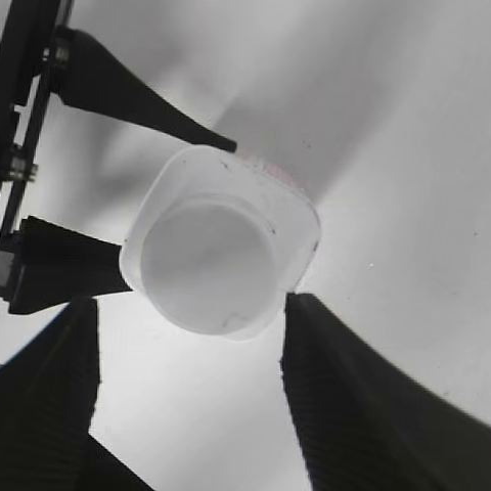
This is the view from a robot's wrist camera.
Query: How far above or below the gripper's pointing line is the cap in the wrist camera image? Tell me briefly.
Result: Moving 0.8 centimetres up aligns it.
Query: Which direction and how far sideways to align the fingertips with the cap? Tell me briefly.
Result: 0.5 centimetres to the right, more or less.
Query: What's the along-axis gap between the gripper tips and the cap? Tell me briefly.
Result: I'd say 2.1 centimetres.
